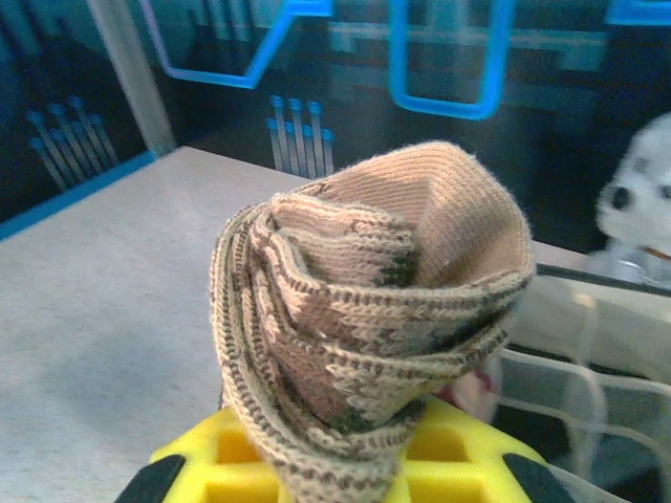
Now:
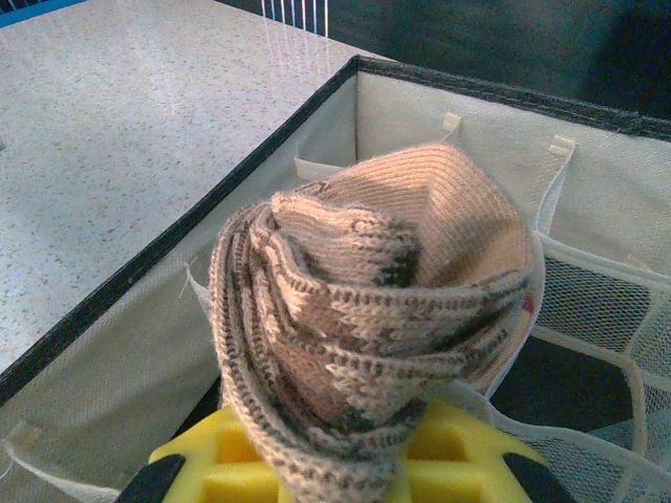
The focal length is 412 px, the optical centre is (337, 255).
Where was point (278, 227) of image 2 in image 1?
moved
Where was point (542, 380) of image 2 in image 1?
[519, 434]
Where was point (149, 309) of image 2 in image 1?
hidden
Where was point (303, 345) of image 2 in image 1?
moved
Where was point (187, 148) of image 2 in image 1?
hidden
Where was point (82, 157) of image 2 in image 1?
[169, 304]
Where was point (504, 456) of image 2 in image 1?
on the gripper
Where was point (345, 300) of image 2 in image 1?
moved
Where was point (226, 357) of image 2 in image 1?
on the gripper
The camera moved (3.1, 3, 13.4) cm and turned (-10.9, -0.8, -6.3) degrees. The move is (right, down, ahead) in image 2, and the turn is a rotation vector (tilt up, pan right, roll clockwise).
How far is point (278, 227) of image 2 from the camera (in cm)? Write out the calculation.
Same point in image 1: it moved, so can't triangulate
Depth ≈ 8.5 cm
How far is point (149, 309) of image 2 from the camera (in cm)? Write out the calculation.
Same point in image 1: hidden, so can't triangulate
Depth ≈ 15.3 cm
